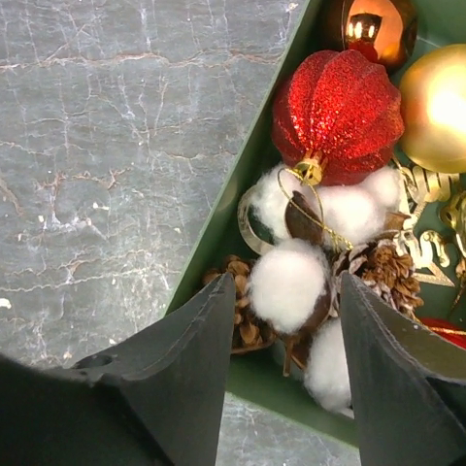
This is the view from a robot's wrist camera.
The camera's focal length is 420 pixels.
Nudging the glossy gold bauble at <460, 86> sideways with fingers on its left side in the camera's view: toward the gripper or away from the gripper? Format: JSON
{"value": "away from the gripper"}
Camera's view: is rightward or leftward the way to push the glossy gold bauble at <460, 86> so it ends up touching the glittery red bauble at <337, 116>? Format: JSON
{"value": "leftward"}
Turning the picture 90 degrees clockwise into portrait, which half would hold the glittery red bauble at <337, 116>, the top or bottom? Format: JSON
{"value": "bottom"}
